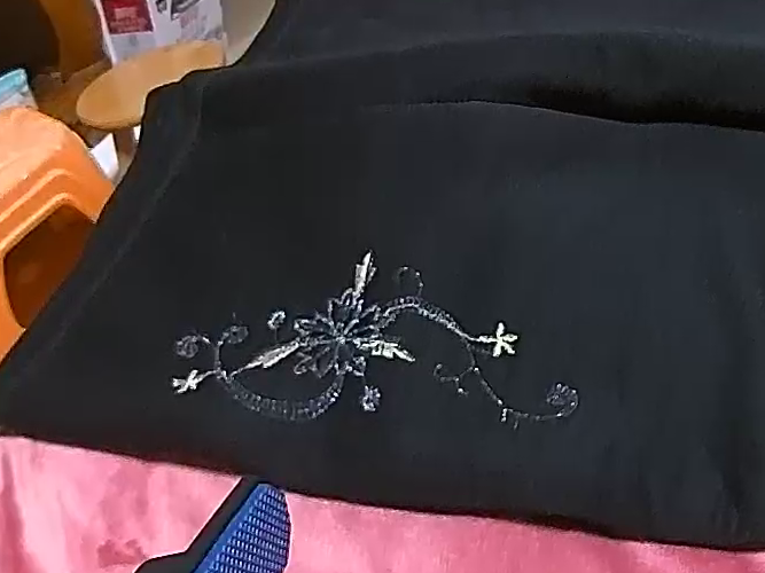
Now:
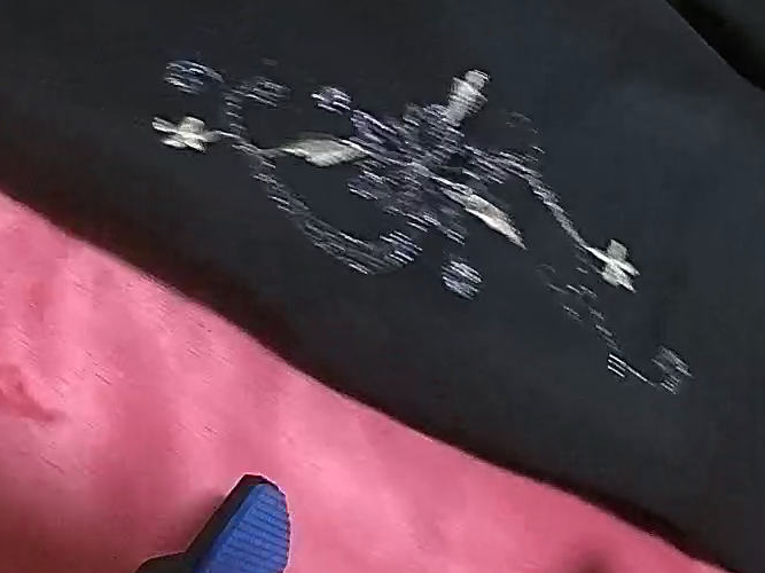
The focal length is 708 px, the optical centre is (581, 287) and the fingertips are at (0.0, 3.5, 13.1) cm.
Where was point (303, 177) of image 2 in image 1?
[260, 379]
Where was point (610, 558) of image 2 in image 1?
[535, 558]
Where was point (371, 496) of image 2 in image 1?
[341, 556]
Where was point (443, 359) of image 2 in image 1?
[368, 460]
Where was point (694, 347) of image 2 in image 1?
[589, 373]
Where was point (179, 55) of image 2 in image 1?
[181, 335]
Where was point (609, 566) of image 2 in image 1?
[533, 564]
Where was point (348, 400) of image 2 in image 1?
[321, 500]
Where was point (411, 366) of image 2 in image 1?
[344, 467]
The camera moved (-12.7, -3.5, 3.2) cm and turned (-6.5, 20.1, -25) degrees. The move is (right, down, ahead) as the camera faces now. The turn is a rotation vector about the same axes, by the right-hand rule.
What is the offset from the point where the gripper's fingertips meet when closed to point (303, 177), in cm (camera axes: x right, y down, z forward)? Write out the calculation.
In image 1: (260, 379)
Lens distortion: too large to triangulate
Depth: about 15.3 cm
Right of the camera: about -6.4 cm
Down from the camera: about -2.5 cm
Offset = (right, down, depth) - fingertips = (-6.4, -2.5, 15.3) - (0.0, 3.5, 13.1) = (-6.4, -6.0, 2.2) cm
Between the fingers? no
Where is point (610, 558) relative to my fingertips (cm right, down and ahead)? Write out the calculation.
In image 1: (535, 558)
Lens distortion: small
Corrected for the turn = (535, 558) rotated by (6.5, -20.1, 25) degrees = (176, 392)
Disparity in x = 176 - 610 = -434 px
Pixels from centre = 176 - 581 = -405 px
Depth = (focal length * move right - pixels from centre * move ahead) / disparity = (708 * (-12.7) - (-405) * 3.2) / (-434) = (-8991.6 - (-1296)) / (-434) = -7695.6 / (-434) = 17.7 cm
Right of the camera: about 0.8 cm
Down from the camera: about 7.2 cm
Offset = (right, down, depth) - fingertips = (0.8, 7.2, 17.7) - (0.0, 3.5, 13.1) = (0.8, 3.7, 4.6) cm
Between the fingers? no
